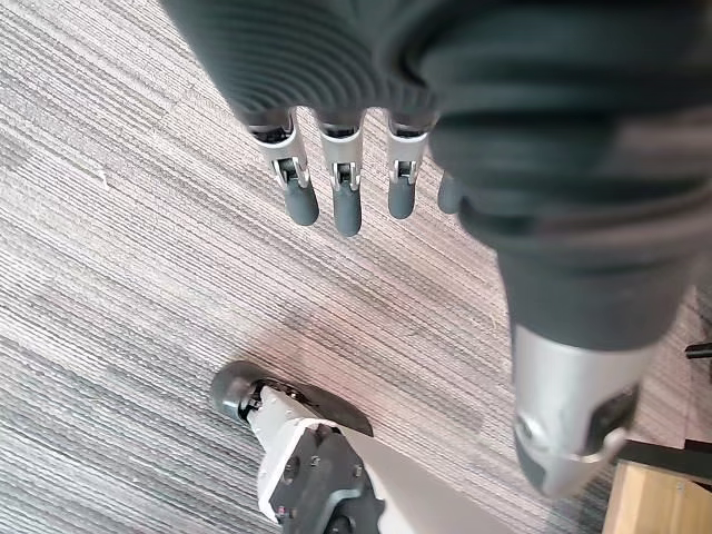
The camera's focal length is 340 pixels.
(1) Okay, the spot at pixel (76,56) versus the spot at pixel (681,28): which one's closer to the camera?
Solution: spot at pixel (681,28)
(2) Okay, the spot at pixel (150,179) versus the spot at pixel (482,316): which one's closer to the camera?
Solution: spot at pixel (150,179)
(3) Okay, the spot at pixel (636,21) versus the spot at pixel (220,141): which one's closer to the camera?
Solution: spot at pixel (636,21)
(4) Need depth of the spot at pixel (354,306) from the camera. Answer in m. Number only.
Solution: 0.424
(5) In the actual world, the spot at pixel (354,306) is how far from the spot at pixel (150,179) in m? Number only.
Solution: 0.279
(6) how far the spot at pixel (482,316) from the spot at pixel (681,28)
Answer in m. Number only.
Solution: 0.463
